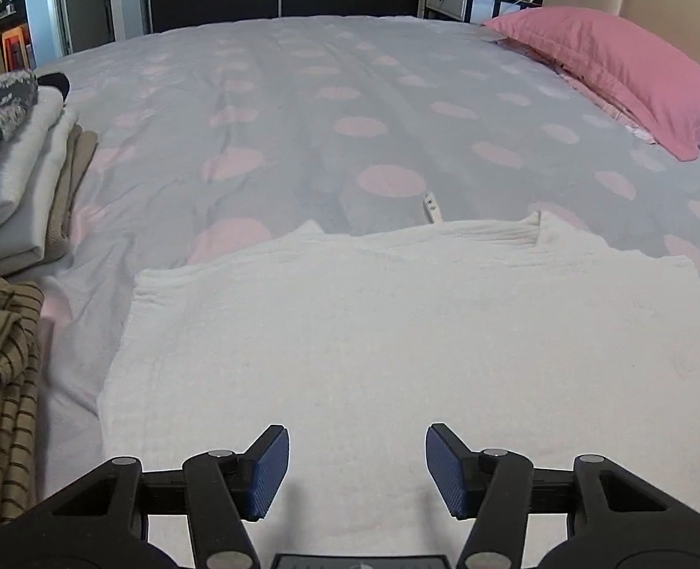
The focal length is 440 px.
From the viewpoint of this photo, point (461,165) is 19.6 inches away.
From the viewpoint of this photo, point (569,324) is 11.3 inches away.
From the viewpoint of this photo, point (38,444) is 8.3 inches away.
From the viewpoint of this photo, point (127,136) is 21.0 inches away.
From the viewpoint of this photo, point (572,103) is 31.5 inches away.
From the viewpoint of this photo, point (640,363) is 10.6 inches away.
